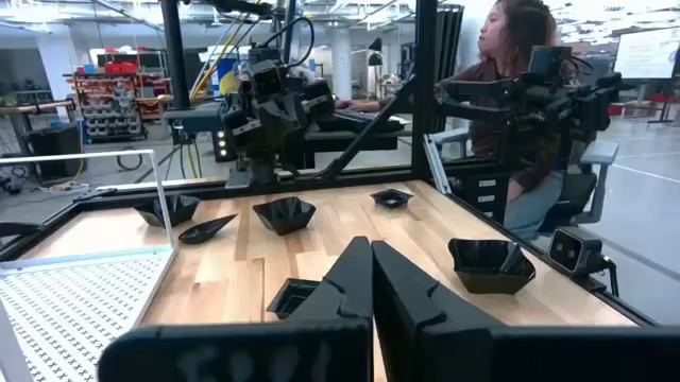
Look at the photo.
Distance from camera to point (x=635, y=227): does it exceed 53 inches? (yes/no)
Yes

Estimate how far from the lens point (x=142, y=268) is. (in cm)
Point (x=142, y=268) sits about 44.0 centimeters away.

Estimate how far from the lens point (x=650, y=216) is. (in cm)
The camera is 198.8 centimeters from point (x=650, y=216).

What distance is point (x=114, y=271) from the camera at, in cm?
Point (x=114, y=271) sits about 43.7 centimeters away.

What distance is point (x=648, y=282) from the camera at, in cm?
Roughly 148.6 centimeters from the viewpoint.

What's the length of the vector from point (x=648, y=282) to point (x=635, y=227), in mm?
About 548 millimeters apart.

